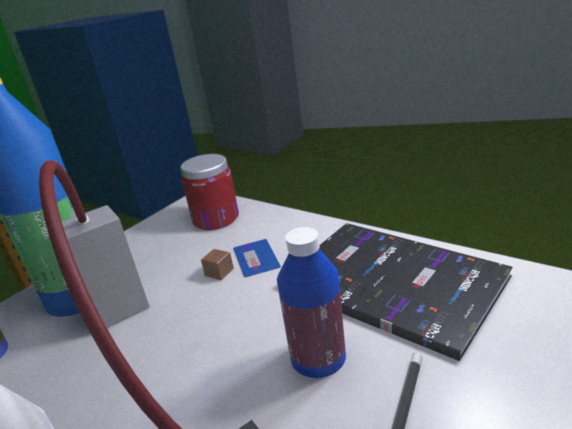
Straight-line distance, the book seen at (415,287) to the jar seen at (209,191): 0.351 m.
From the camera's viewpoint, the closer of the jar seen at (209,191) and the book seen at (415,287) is the book.
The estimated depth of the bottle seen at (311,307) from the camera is 0.427 m.
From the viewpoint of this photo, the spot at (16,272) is 1.767 m away.
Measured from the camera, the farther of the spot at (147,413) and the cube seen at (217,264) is the cube seen at (217,264).
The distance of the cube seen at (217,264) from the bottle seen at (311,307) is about 0.233 m.
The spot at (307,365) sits 0.465 m from the camera.
